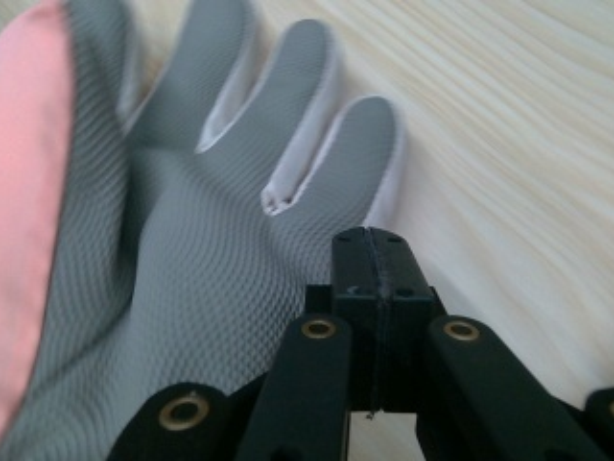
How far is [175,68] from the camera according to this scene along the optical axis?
0.507 feet

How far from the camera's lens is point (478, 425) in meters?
0.051

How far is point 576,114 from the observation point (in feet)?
0.481

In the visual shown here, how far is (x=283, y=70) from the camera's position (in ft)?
0.505

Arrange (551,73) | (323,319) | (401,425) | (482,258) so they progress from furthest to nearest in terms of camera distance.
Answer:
(551,73)
(482,258)
(401,425)
(323,319)

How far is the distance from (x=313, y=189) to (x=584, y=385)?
0.096m

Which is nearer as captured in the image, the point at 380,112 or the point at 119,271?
the point at 119,271

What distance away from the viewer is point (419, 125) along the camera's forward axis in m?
0.148

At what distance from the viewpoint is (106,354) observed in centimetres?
10.0

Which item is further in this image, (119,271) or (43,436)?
(119,271)

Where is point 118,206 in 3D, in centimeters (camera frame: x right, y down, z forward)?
(-5.3, -0.7, 11.9)

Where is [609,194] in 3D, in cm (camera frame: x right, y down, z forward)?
(10.1, -1.2, 13.5)

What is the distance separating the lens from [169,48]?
16.6cm

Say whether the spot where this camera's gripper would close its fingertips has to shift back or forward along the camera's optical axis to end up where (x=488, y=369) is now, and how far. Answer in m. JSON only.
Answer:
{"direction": "back", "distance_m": 0.052}

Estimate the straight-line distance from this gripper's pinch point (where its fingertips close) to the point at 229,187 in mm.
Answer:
43

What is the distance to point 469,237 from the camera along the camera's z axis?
132 mm

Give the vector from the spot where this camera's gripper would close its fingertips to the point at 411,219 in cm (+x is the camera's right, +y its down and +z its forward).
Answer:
(2.1, -1.0, 2.2)

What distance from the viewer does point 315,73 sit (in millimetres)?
149

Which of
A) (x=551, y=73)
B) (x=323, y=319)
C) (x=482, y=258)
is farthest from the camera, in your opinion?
(x=551, y=73)

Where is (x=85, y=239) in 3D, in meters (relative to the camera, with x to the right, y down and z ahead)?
(-0.057, 0.002, 0.110)

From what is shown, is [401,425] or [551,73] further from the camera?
[551,73]

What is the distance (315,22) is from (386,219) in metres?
0.090

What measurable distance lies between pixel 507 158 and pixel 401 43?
62 mm

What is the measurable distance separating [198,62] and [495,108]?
110 mm

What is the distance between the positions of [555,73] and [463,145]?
50 millimetres

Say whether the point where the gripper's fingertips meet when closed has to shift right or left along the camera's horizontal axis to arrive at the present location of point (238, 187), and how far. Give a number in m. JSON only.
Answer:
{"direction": "left", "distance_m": 0.033}

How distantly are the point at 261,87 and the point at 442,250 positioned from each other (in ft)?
0.283
